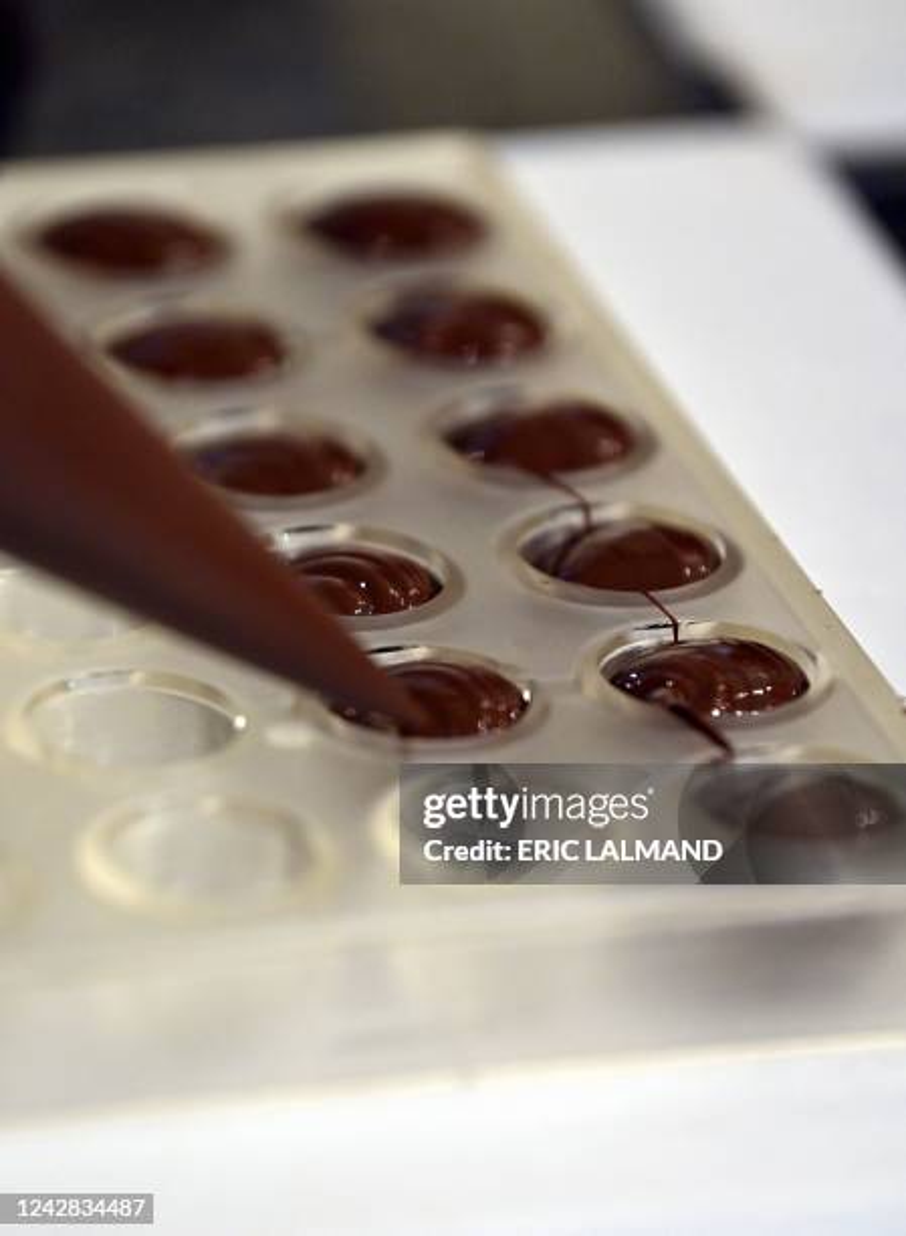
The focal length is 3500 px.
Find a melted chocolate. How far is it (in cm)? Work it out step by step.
Position in the image: (711, 677)
Edge pixels: (610, 673), (808, 681)
Size in the image = √((808 - 610)² + (681 - 673)²) = 198 px
Real size ≈ 2.8 cm
Depth = focal length · real size / size in the image = 3500 · 2.8 / 198 = 49.5 cm
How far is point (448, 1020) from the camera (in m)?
0.44
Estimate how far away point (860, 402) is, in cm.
61.2
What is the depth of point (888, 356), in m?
0.63
